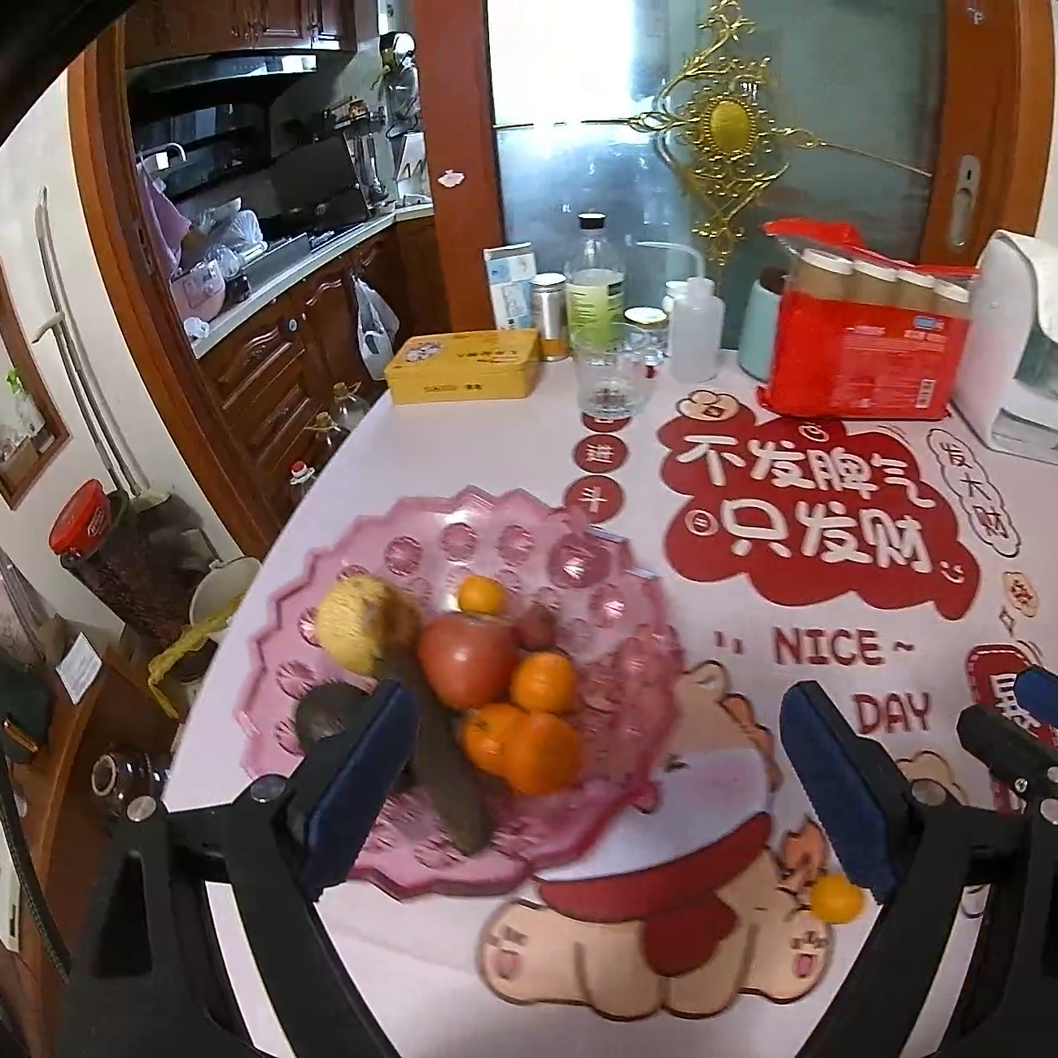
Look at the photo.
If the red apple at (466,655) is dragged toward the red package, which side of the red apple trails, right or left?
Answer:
left
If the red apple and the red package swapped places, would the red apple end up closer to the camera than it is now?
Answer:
no
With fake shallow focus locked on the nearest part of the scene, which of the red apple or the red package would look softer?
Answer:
the red package
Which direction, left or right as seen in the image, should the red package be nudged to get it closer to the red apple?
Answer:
left
